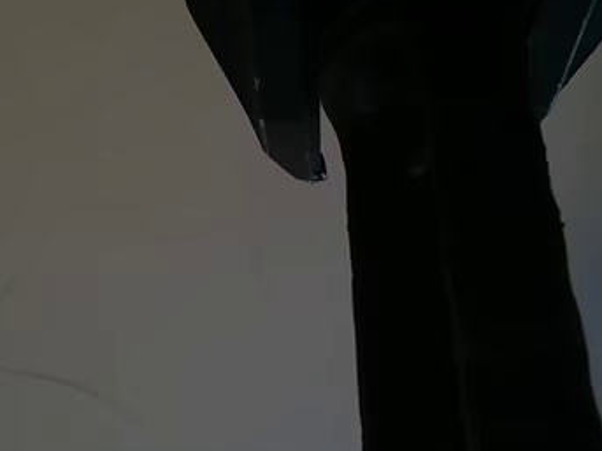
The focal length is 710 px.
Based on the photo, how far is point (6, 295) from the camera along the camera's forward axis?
1.062 feet

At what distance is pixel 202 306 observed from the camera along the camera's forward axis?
0.28m

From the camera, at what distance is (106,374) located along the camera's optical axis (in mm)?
315

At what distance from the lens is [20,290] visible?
0.32 metres

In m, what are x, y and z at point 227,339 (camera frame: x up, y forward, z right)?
(-0.045, 0.282, -0.029)

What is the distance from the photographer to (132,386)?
31.2 centimetres

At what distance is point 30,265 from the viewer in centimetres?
31.5

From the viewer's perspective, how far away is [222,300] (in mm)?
277

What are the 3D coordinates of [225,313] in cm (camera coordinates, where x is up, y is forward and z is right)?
(-3.4, 27.8, -2.9)

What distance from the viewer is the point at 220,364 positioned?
287 millimetres

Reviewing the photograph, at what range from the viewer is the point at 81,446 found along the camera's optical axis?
33.1 cm
